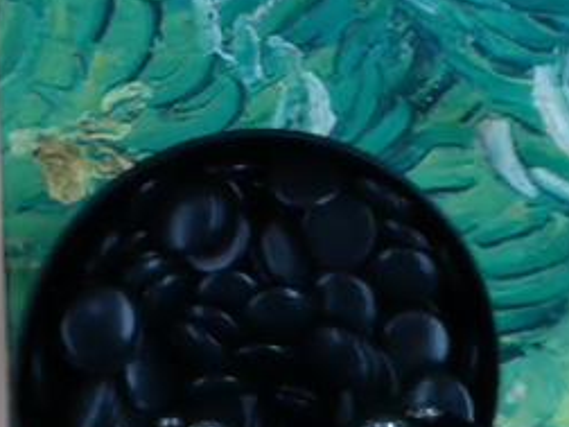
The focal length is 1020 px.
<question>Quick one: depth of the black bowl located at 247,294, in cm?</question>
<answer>28.6</answer>
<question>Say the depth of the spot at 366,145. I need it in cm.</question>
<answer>32.3</answer>
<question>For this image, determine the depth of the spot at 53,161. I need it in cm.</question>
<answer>31.9</answer>
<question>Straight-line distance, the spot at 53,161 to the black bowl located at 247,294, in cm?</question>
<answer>8.0</answer>
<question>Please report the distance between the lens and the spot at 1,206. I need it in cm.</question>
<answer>31.8</answer>
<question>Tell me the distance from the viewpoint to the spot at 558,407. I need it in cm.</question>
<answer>32.6</answer>
